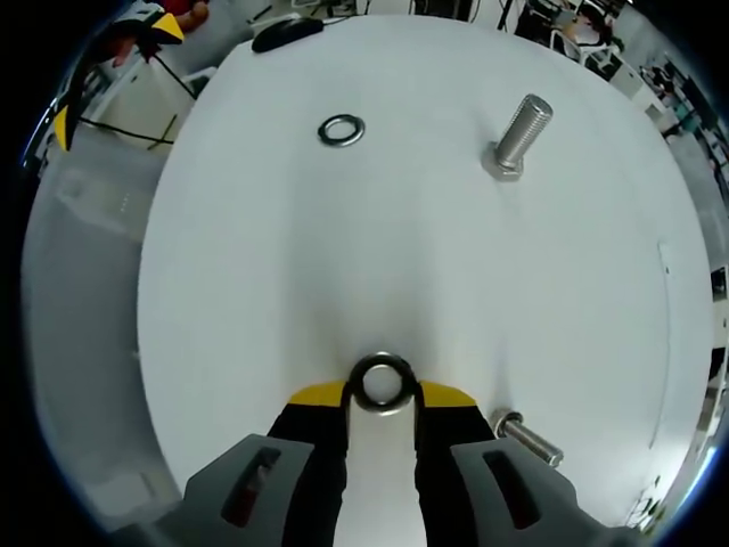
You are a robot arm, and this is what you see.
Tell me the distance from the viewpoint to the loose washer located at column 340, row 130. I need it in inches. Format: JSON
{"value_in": 6.0}
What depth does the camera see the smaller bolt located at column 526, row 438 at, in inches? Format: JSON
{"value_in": 3.3}
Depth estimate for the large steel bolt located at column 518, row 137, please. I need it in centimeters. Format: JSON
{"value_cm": 10.5}
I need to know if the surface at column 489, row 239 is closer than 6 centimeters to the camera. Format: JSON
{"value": false}
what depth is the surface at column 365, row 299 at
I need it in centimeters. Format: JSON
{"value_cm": 13.0}
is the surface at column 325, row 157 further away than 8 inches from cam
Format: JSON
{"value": false}
